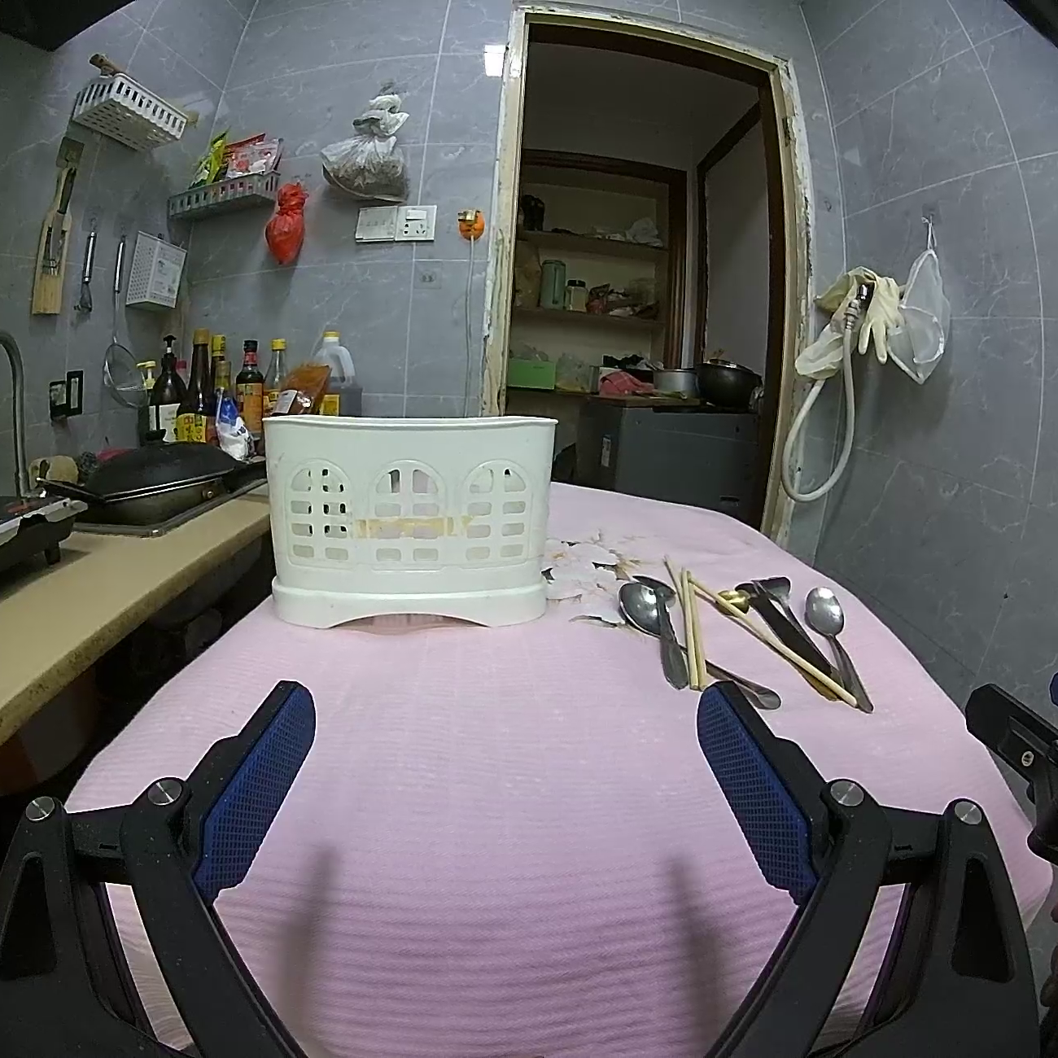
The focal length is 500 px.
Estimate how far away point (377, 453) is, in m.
0.273
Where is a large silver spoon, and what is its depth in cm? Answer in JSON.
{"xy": [825, 615], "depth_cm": 30.8}
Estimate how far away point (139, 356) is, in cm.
80.2
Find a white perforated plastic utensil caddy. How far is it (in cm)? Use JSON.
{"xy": [391, 516], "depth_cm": 28.6}
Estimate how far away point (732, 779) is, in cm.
9.0
